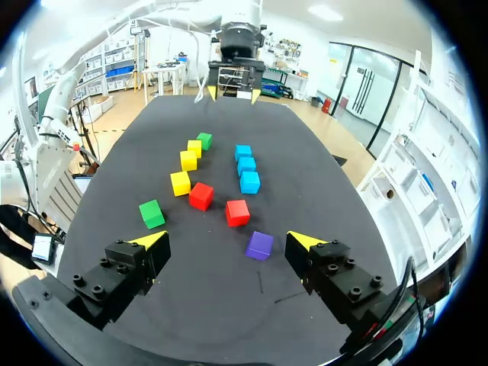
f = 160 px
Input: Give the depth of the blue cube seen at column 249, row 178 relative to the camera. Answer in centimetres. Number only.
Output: 29.1
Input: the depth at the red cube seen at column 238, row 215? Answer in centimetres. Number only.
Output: 23.2
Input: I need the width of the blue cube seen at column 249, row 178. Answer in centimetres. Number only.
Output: 3.6
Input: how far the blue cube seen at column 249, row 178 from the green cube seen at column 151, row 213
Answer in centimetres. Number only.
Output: 17.7
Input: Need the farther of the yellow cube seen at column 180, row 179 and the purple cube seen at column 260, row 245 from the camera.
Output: yellow cube
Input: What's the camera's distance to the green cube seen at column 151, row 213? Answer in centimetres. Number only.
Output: 20.9
